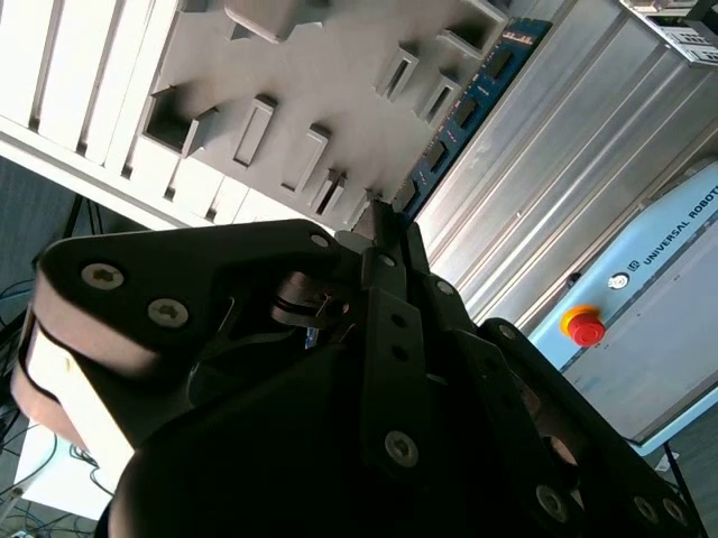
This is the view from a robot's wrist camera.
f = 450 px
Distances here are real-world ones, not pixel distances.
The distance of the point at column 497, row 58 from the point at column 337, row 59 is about 20.7 centimetres.
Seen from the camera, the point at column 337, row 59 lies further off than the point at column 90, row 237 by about 24.6 centimetres.
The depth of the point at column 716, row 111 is 34.4 centimetres.
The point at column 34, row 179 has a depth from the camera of 125.3 centimetres.
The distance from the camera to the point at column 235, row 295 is 10.1 centimetres.
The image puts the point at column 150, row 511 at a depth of 5.1 centimetres.
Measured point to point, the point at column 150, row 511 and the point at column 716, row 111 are 44.9 centimetres apart.
